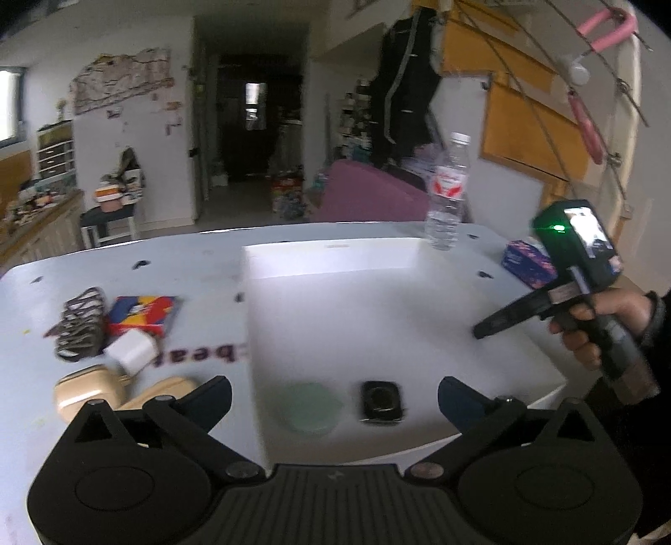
Looking at the spot at (486, 146) and the spot at (187, 263), the one further back is the spot at (486, 146).
The spot at (403, 459) appears at a camera distance of 17.9 cm.
The segment joining the spot at (326, 92) and the spot at (187, 263) has a length of 236.5 cm.
The distance from the camera to the spot at (242, 84) is 322.2 cm.
From the viewpoint of this photo, the spot at (428, 116) is 84.9 cm away.
From where the picture was taken, the spot at (319, 385) is about 25.4 cm away.
Relative to the camera, the spot at (326, 92) sits at a depth of 211.7 cm.
A string stretched from the spot at (486, 146) to the spot at (428, 116) would measure 29.5 cm.
